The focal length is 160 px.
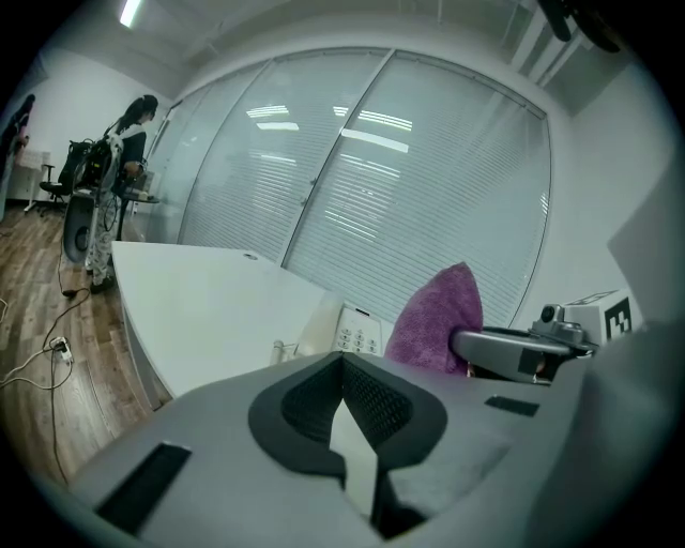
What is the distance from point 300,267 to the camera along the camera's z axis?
0.743 m

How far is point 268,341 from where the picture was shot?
25.8 centimetres

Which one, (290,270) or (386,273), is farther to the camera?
(290,270)

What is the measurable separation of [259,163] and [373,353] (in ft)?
3.429

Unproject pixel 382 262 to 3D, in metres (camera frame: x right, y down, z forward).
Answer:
(0.167, -0.042, 0.650)

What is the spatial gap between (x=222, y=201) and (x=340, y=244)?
2.724ft

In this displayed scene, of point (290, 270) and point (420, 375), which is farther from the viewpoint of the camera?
point (290, 270)

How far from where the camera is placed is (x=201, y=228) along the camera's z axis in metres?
0.894

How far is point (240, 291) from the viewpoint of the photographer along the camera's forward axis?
1.204 ft

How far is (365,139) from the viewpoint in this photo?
623 mm

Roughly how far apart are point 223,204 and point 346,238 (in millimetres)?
819

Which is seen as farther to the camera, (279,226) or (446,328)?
(279,226)

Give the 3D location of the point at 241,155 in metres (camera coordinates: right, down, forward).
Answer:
(-0.631, -0.738, 0.784)

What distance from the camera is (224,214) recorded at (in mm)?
829

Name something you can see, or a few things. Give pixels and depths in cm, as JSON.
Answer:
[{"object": "purple cloth", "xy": [436, 317], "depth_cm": 12.3}]

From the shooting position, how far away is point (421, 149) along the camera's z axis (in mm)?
569

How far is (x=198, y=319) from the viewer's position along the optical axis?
0.215 m

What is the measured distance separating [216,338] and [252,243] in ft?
2.272
